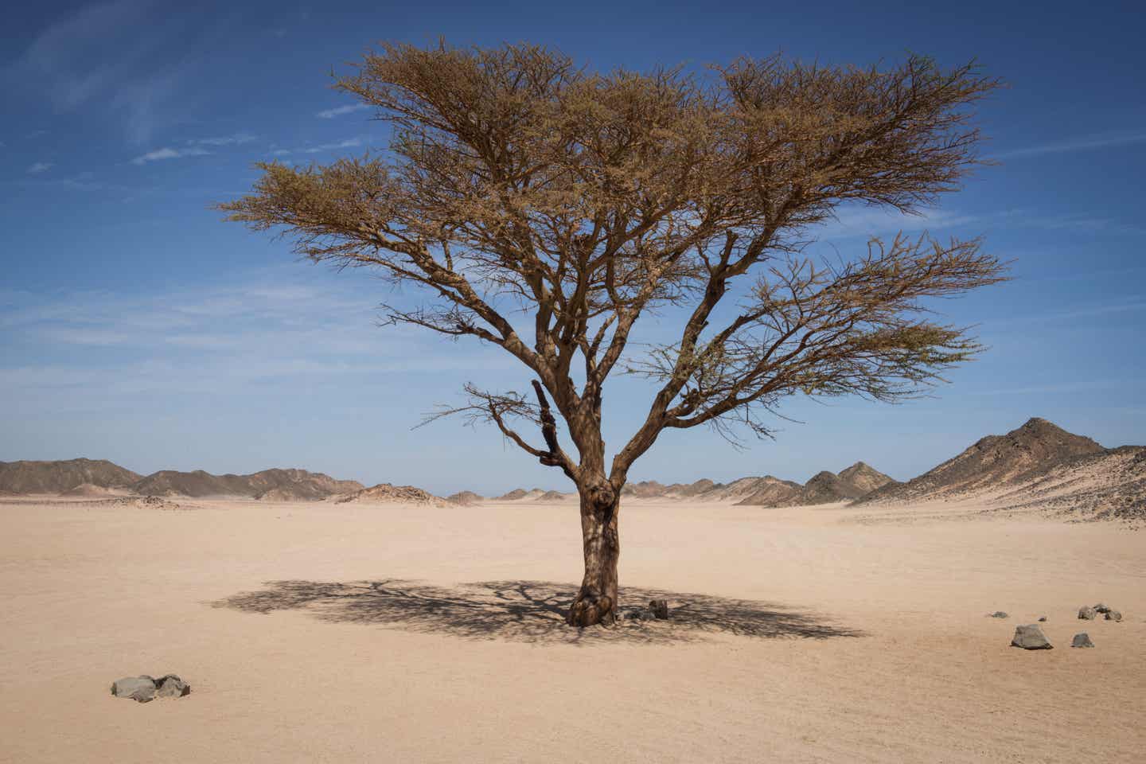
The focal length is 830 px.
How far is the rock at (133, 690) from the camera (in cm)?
726.2
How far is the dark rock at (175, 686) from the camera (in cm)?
740.4
